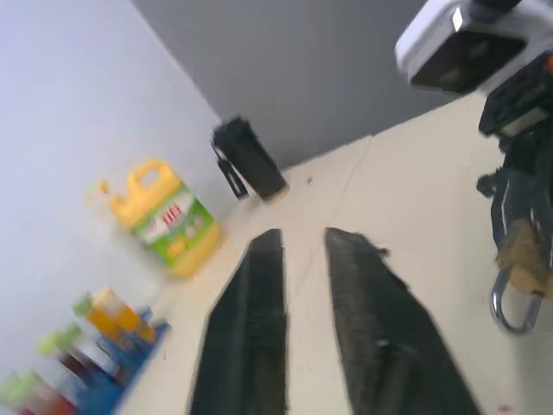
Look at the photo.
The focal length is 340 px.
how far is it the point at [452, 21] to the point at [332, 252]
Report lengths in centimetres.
They're about 13.1 cm apart.
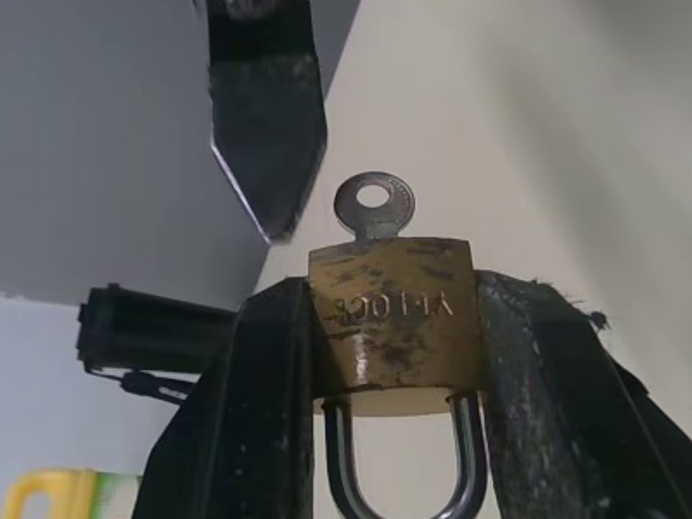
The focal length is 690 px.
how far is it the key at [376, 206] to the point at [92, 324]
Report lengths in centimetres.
They're about 65.1 cm apart.
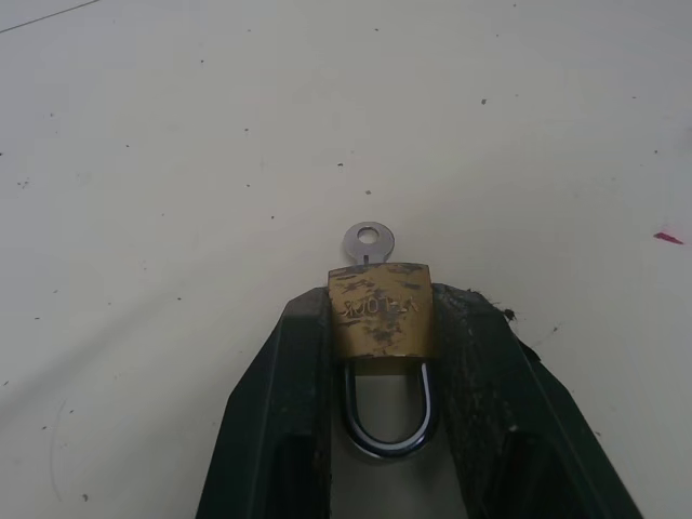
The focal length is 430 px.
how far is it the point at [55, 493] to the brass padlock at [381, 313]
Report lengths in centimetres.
They're about 7.6 cm apart.
